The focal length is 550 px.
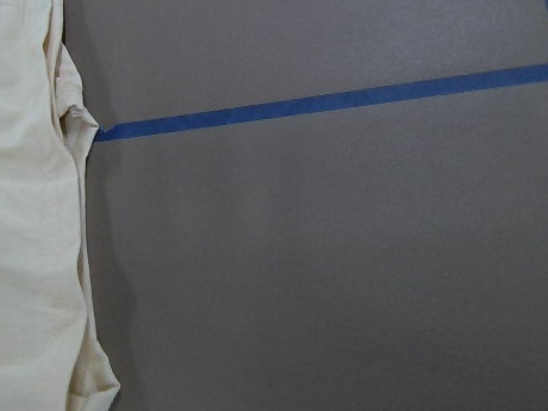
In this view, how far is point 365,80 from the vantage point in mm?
305

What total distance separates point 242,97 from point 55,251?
0.444ft

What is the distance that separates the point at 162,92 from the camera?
1.073 feet

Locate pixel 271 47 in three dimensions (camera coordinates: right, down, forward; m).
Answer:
(-0.002, -0.094, 0.322)

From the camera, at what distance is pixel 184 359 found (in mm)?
279

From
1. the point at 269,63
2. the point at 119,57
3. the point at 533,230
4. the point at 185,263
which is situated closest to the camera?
the point at 533,230

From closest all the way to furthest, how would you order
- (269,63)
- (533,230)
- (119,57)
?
1. (533,230)
2. (269,63)
3. (119,57)

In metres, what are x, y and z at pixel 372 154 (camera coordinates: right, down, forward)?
(0.052, -0.027, 0.292)

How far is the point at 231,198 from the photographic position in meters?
0.299

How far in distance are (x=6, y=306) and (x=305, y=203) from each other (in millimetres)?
171

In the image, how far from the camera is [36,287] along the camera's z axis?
0.990ft

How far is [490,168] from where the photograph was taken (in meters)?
0.278

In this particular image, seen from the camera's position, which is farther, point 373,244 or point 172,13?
point 172,13

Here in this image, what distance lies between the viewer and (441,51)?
301 mm

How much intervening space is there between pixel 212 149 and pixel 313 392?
13.9 centimetres

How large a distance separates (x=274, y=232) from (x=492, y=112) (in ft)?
0.427

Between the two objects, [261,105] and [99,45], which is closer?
[261,105]

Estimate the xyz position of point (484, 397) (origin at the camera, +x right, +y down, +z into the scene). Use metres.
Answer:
(0.094, 0.086, 0.249)

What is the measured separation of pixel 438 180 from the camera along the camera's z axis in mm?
281

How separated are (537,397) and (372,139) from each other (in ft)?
0.471

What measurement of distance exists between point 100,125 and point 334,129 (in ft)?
0.459

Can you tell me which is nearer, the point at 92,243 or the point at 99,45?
the point at 92,243

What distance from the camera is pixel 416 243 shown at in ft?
0.899
